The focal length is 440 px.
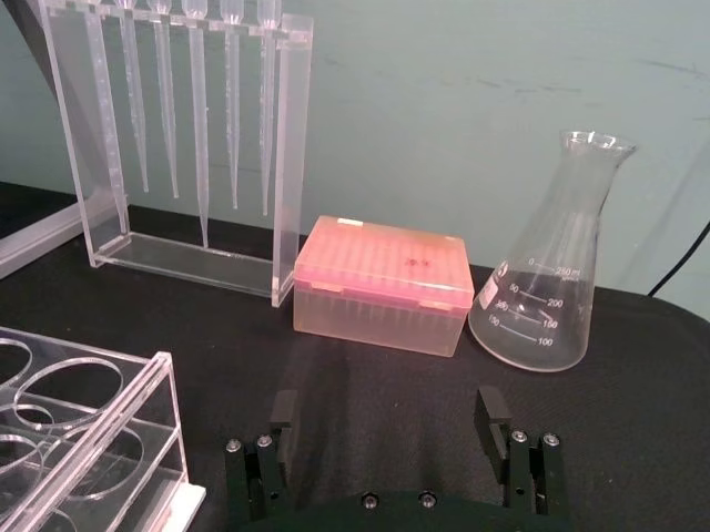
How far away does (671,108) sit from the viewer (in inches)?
23.43

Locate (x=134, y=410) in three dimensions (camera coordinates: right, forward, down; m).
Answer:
(-0.070, 0.138, 0.046)

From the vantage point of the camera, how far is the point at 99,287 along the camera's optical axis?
1.055 ft

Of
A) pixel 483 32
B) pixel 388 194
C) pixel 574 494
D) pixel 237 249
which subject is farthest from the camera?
pixel 388 194

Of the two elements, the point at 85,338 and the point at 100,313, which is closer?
the point at 85,338

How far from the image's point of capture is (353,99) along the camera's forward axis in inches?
25.63

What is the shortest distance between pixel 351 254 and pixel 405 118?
0.42 metres

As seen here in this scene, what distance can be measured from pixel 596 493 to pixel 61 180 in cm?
91.8

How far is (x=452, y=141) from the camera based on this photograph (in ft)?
2.17

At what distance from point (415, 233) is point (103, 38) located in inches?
10.21

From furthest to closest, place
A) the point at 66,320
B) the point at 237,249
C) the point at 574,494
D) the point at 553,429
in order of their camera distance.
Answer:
the point at 237,249, the point at 66,320, the point at 553,429, the point at 574,494

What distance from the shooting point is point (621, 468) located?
241 mm

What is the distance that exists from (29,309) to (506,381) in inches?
12.70

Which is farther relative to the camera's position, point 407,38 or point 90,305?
point 407,38

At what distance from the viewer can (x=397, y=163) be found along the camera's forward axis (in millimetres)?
695

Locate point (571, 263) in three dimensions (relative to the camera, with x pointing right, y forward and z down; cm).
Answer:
(13.4, 26.8, -0.2)

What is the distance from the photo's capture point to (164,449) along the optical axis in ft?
0.54

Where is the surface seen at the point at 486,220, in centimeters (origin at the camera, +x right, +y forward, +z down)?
(21.8, 72.1, -7.7)

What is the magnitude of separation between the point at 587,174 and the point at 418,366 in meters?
0.15

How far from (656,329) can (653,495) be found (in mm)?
178

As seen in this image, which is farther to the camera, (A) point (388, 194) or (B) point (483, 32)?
(A) point (388, 194)

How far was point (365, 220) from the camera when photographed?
2.475 feet

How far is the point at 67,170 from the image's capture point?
78.5 cm
